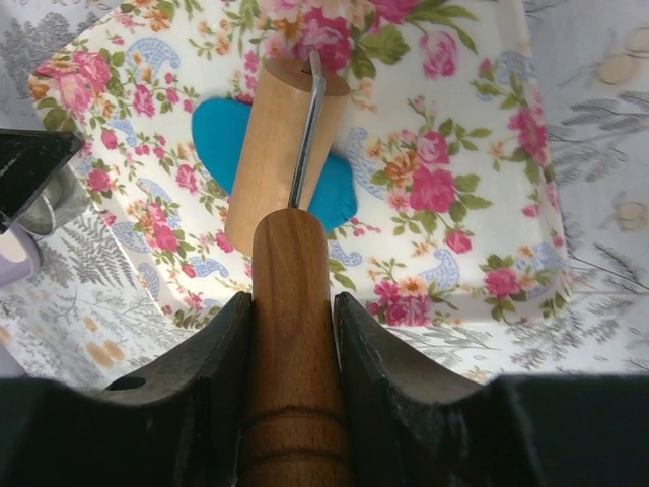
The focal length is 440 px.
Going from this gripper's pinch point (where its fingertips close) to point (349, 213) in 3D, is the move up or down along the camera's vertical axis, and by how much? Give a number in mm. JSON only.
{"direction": "up", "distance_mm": 36}

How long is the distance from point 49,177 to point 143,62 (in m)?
0.11

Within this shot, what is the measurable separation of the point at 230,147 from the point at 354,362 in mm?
178

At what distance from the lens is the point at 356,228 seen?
252mm

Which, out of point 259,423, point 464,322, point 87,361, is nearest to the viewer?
point 259,423

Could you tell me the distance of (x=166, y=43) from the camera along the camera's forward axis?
0.24 meters

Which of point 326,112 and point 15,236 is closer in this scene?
point 326,112

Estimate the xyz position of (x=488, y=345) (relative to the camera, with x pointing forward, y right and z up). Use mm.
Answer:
(261, 95, -60)

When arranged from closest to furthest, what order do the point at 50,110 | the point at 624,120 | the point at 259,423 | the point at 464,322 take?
the point at 259,423, the point at 624,120, the point at 464,322, the point at 50,110

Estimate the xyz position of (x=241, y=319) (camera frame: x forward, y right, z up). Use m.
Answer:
(0.116, -0.022, -0.020)

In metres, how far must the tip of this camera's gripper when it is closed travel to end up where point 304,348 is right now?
0.04

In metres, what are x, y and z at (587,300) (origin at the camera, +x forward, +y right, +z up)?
(0.221, 0.129, -0.028)

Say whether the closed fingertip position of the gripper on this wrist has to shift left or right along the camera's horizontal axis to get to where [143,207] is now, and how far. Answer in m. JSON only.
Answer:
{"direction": "left", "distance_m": 0.125}

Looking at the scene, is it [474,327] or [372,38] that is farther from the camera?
[474,327]

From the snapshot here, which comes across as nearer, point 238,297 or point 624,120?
point 238,297

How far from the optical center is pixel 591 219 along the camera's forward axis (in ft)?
0.66

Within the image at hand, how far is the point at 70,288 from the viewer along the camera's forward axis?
0.44 m

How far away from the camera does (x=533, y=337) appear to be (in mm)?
245

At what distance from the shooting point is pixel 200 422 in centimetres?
7.4

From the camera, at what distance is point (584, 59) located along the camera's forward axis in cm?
17.1

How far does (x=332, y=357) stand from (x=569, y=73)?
0.15 meters

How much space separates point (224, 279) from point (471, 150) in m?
0.20

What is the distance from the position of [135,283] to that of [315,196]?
0.23 metres

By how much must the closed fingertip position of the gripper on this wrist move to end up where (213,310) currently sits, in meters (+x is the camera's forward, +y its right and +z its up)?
(0.201, -0.081, -0.035)

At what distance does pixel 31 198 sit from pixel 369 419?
275 millimetres

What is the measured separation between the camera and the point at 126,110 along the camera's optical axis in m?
0.27

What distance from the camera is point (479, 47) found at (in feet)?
0.60
